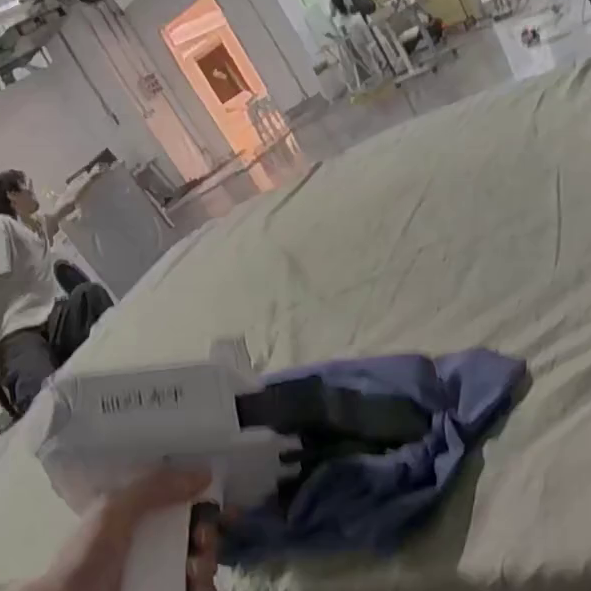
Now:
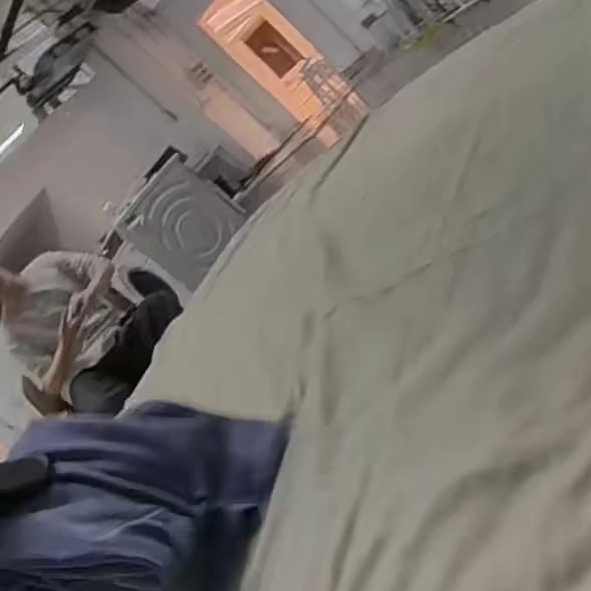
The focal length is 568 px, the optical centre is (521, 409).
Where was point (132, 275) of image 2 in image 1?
[58, 266]
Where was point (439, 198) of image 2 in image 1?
[388, 235]
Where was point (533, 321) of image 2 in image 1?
[451, 312]
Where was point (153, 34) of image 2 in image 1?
[116, 34]
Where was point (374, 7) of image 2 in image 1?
[329, 55]
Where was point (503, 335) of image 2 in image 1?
[430, 320]
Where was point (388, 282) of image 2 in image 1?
[345, 287]
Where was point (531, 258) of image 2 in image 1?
[453, 278]
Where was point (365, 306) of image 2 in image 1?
[325, 301]
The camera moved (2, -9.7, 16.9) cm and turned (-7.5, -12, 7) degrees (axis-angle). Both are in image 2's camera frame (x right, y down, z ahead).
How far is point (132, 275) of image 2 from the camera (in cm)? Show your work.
Match in image 1: (58, 266)
Lens distortion: too large to triangulate
Depth by eye ≈ 249.6 cm
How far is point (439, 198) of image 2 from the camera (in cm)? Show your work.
Match in image 1: (388, 235)
Lens distortion: too large to triangulate
Depth by eye ≈ 49.8 cm
